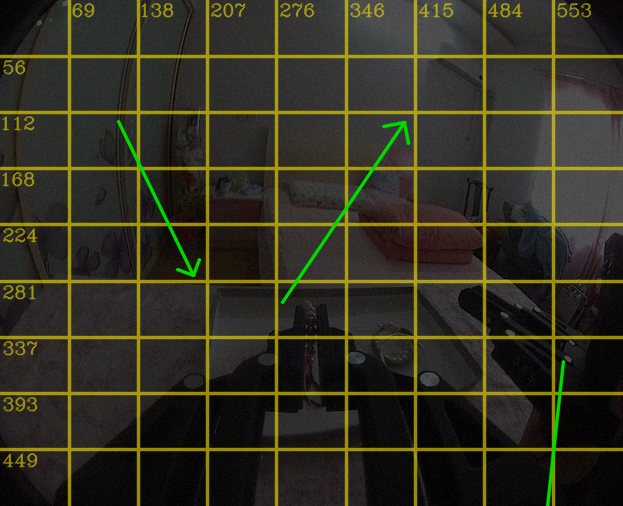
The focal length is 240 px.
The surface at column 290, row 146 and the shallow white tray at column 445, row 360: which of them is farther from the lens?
the surface at column 290, row 146

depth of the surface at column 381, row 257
125 cm

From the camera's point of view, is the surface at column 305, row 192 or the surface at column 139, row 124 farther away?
the surface at column 305, row 192

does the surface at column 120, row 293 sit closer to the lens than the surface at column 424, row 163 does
yes

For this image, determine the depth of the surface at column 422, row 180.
248 cm

